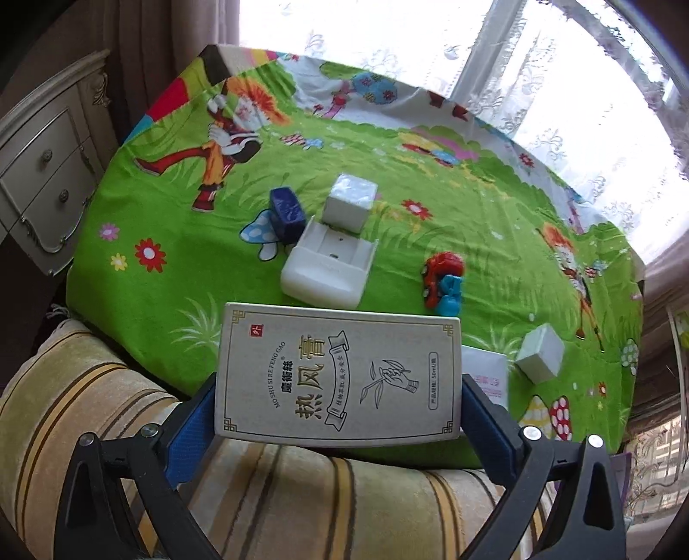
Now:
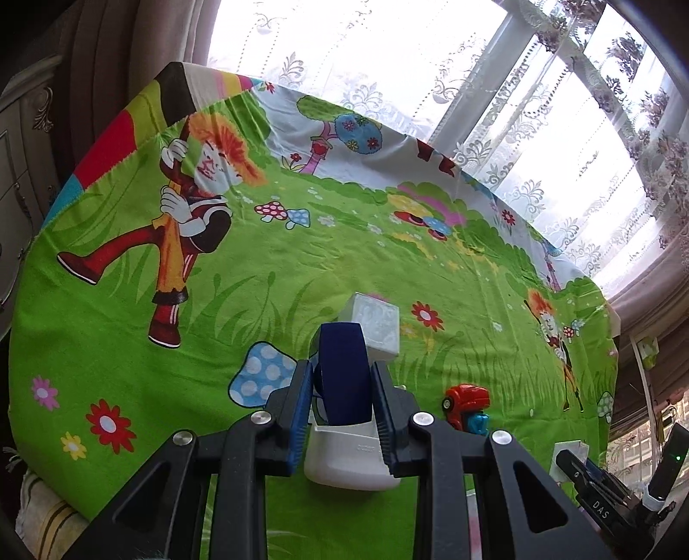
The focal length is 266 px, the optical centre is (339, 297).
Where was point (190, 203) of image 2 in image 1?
[230, 135]
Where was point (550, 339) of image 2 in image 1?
[565, 269]
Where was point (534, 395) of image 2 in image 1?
[537, 304]
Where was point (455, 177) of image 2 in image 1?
[468, 122]
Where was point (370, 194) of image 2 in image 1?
[382, 131]
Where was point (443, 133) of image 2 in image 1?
[459, 87]
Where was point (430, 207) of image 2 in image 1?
[442, 144]
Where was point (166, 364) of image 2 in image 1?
[200, 220]
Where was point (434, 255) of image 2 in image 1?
[435, 174]
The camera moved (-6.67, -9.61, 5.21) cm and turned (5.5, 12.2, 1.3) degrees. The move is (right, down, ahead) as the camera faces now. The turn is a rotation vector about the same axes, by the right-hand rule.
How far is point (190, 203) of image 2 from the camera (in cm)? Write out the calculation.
Same point in image 1: (230, 135)
Lens distortion: too large to triangulate
Depth ≈ 21.4 cm
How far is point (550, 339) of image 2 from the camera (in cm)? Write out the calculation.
Same point in image 1: (565, 269)
Lens distortion: too large to triangulate
Depth ≈ 36.2 cm
